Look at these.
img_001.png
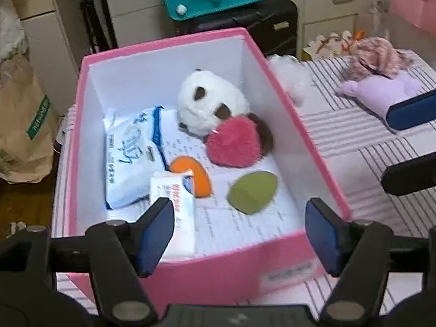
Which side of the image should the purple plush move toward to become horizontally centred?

left

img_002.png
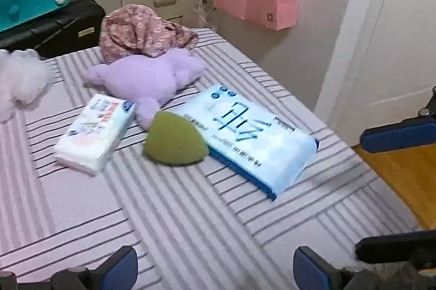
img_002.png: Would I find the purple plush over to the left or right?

left

